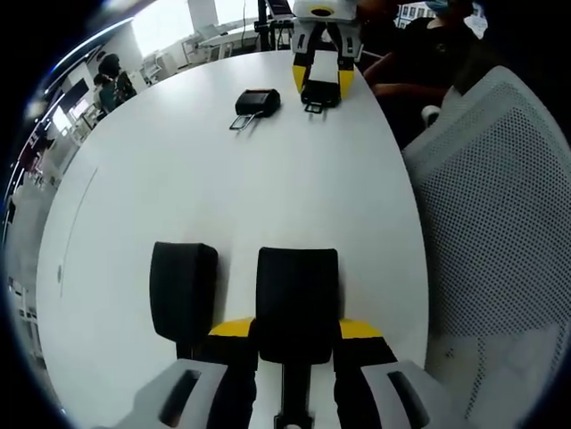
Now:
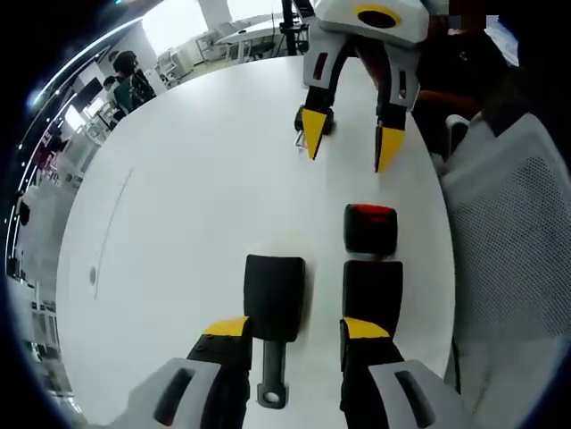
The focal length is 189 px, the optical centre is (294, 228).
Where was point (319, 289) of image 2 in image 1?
[236, 285]
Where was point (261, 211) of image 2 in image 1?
[187, 198]
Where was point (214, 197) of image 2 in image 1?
[150, 187]
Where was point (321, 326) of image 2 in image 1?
hidden
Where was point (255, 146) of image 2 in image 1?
[196, 134]
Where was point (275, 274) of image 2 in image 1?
[176, 262]
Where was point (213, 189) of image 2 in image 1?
[151, 180]
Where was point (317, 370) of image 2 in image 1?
hidden
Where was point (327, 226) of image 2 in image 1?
[251, 210]
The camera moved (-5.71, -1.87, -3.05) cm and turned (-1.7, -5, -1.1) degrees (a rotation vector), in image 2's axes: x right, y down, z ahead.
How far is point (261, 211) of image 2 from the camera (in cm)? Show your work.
Match in image 1: (187, 198)
Lens distortion: too large to triangulate
Depth: about 20.7 cm
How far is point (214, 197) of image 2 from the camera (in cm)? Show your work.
Match in image 1: (150, 187)
Lens distortion: too large to triangulate
Depth: about 22.2 cm
